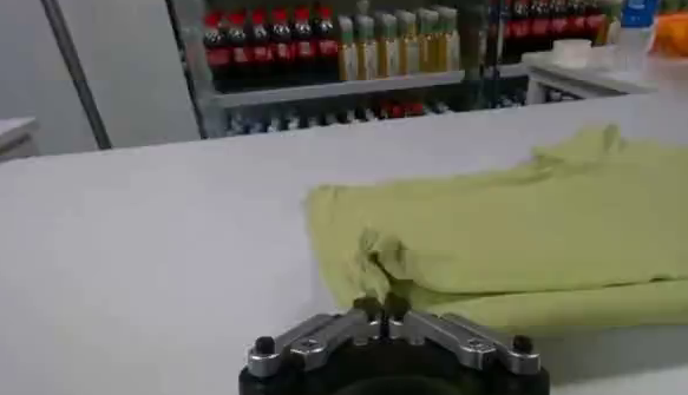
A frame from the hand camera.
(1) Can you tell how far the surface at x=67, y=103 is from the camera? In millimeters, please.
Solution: 1843 mm
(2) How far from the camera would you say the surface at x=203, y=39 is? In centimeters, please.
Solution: 129.1 cm
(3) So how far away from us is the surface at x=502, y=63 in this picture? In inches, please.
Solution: 51.4 in
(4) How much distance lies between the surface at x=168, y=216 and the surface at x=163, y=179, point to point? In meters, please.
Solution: 0.118 m
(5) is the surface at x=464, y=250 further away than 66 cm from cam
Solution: no
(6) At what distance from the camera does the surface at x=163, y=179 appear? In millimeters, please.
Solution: 537 mm
